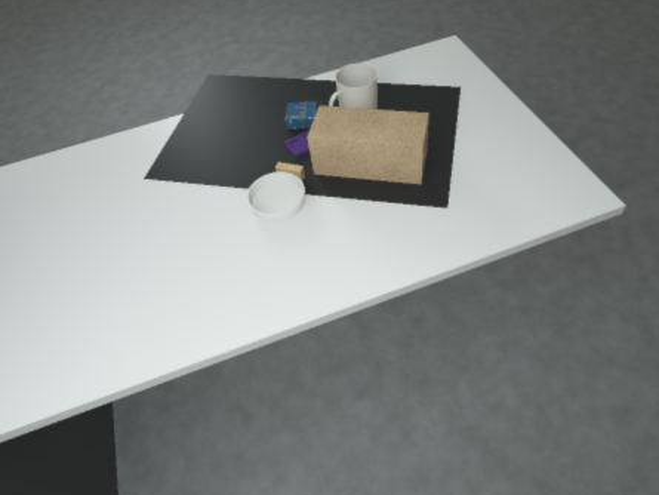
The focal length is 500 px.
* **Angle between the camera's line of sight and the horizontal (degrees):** 53
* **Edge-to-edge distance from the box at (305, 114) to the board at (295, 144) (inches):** 0.6
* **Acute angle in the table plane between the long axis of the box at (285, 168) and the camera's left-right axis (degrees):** 19
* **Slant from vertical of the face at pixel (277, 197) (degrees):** 90
